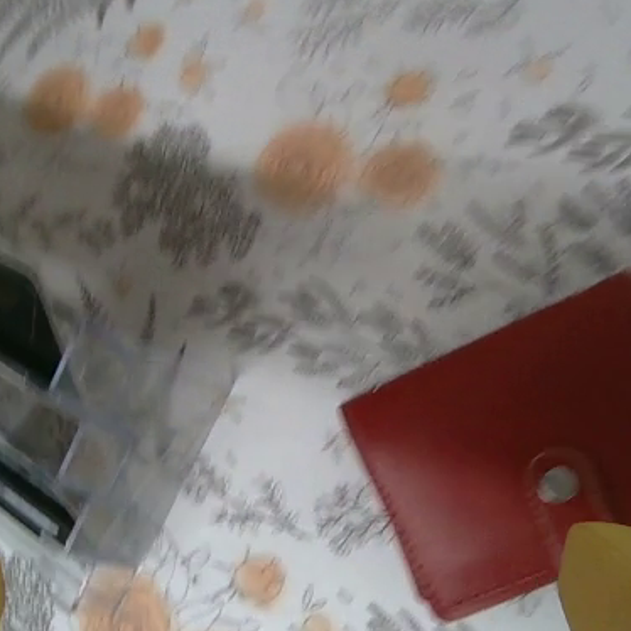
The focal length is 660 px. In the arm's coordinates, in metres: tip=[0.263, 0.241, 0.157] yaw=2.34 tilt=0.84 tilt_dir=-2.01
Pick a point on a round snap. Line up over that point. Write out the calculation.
Round snap: pixel (557, 483)
Going straight down, the gripper lands at: (428, 541)
Gap right in the image ~ 0.041 m
Gap up in the image ~ 0.016 m
Image right, in the arm's axes = (cos(yaw), sin(yaw)) = (cos(2.34), sin(2.34)) = (-0.696, 0.718)
Image up, in the arm's axes = (-sin(yaw), cos(yaw)) = (-0.718, -0.696)
Move = gap right * image right + gap up * image up = 0.041 * (-0.696, 0.718) + 0.016 * (-0.718, -0.696) = (-0.040, 0.018) m
Target = tip + move = (0.263, 0.241) + (-0.040, 0.018) = (0.223, 0.259) m
Length of the move = sqrt((-0.040)**2 + 0.018**2) = 0.044 m
Lined up before moving (within 0.02 m)? 0.044 >= 0.02, so no
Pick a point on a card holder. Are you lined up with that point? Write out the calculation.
Card holder: pixel (539, 436)
Going straight down, the gripper lands at: (428, 541)
Gap right in the image ~ 0.037 m
Gap up in the image ~ 0.031 m
Image right, in the arm's axes = (cos(yaw), sin(yaw)) = (cos(2.34), sin(2.34)) = (-0.696, 0.718)
Image up, in the arm's axes = (-sin(yaw), cos(yaw)) = (-0.718, -0.696)
Move = gap right * image right + gap up * image up = 0.037 * (-0.696, 0.718) + 0.031 * (-0.718, -0.696) = (-0.048, 0.005) m
Target = tip + move = (0.263, 0.241) + (-0.048, 0.005) = (0.215, 0.246) m
Length of the move = sqrt((-0.048)**2 + 0.005**2) = 0.048 m
Lined up (within 0.02 m)? 0.048 >= 0.02, so no
